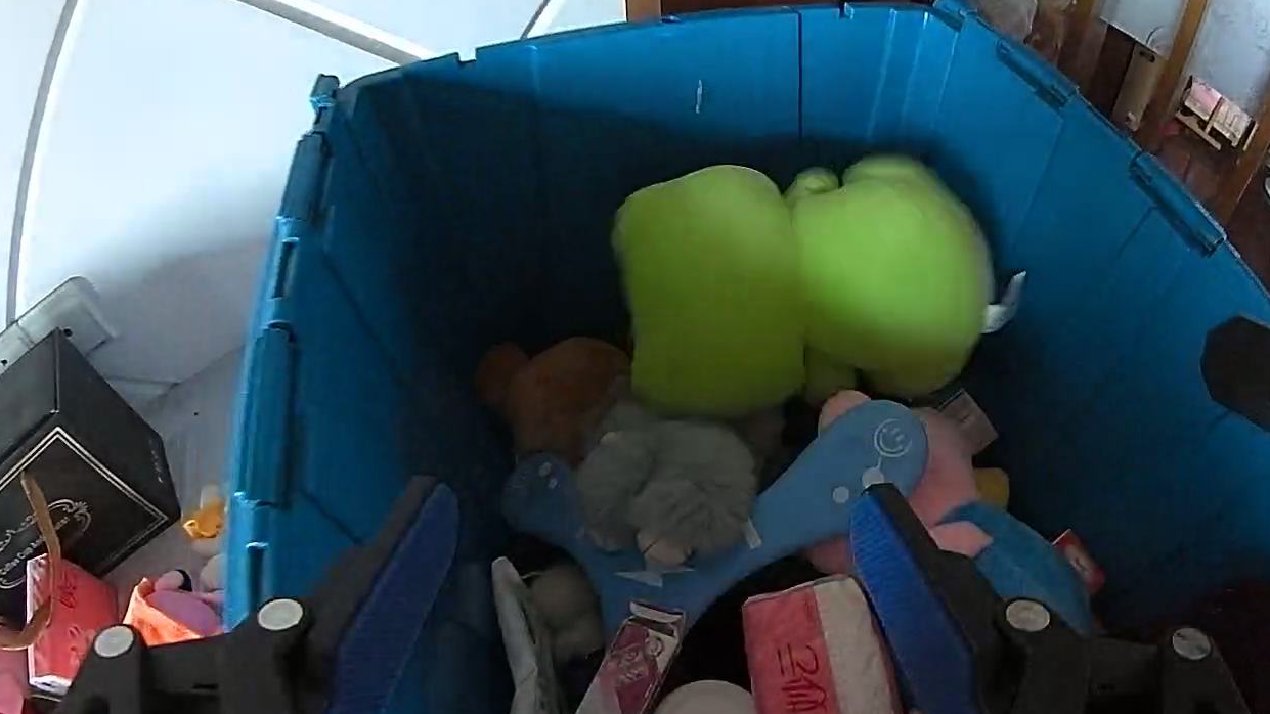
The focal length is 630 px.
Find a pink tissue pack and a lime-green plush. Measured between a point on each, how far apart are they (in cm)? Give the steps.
Pink tissue pack: at (817, 661), depth ≈ 21.1 cm
Lime-green plush: at (703, 246), depth ≈ 29.4 cm
Gap across the image ≈ 17.1 cm
Depth gap = 29.4 - 21.1 = 8.3 cm
Total distance = √(gap across the image² + depth gap²) = √(17.1² + 8.3²) = 19.0 cm
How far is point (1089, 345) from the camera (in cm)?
28.0
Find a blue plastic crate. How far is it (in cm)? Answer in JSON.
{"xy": [453, 194], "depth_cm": 35.8}
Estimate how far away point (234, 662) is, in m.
0.057
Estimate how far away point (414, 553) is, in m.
0.091
